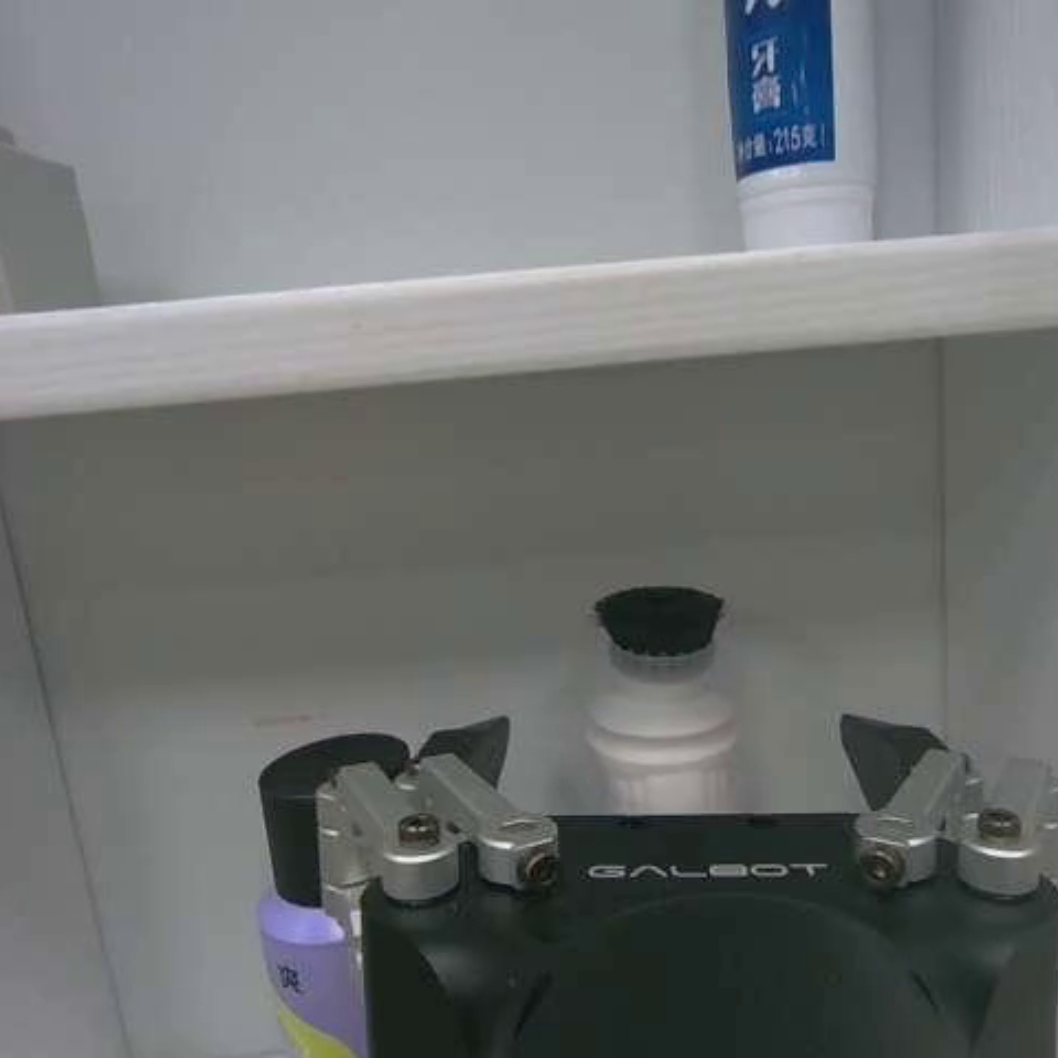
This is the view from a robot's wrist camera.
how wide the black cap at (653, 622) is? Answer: about 3 cm
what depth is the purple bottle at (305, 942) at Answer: about 19 cm
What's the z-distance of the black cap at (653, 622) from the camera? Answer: about 22 cm
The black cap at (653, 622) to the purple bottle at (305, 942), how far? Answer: about 11 cm
